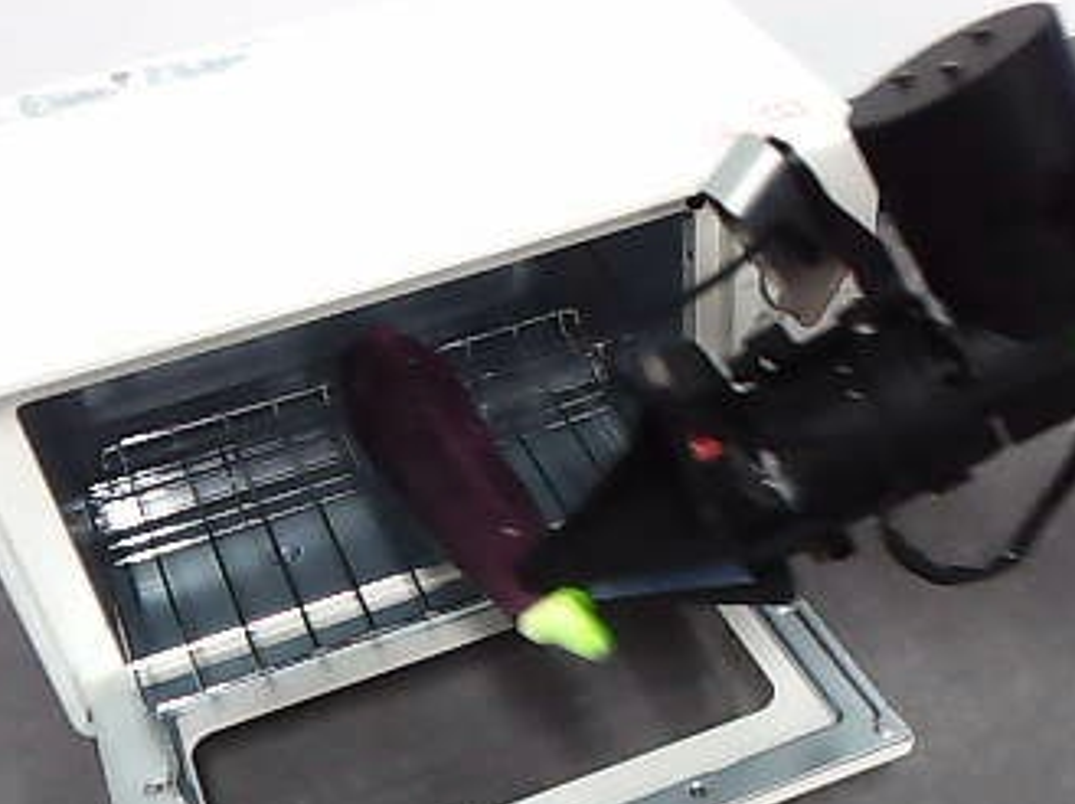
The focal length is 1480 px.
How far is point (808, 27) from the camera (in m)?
0.938
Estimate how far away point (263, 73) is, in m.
0.629
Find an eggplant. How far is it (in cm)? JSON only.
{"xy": [406, 403], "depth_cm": 57.9}
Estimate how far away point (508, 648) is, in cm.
66.8
